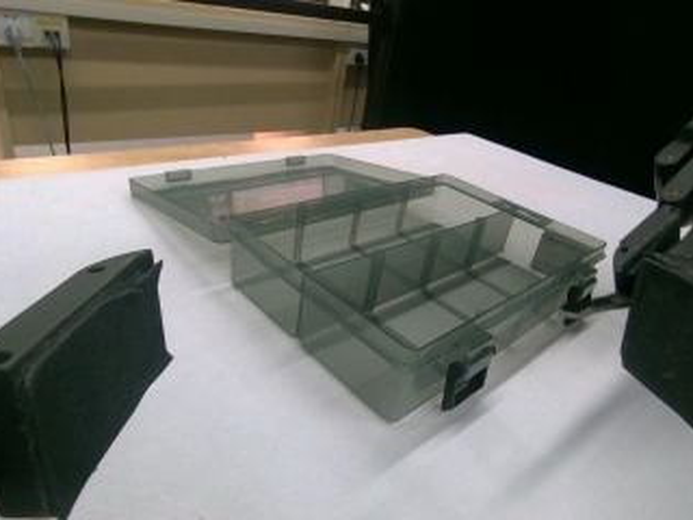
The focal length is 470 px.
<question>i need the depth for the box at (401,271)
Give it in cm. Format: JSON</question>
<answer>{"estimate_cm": 26.5}</answer>
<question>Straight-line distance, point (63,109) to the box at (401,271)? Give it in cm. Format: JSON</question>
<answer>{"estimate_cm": 141.3}</answer>
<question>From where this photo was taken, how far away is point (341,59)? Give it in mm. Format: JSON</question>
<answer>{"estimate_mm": 1831}</answer>
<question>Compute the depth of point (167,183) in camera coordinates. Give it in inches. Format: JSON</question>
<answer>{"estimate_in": 14.1}</answer>
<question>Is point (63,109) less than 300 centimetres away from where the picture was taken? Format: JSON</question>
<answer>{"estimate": true}</answer>
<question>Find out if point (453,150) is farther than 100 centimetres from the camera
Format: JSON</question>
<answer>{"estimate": false}</answer>
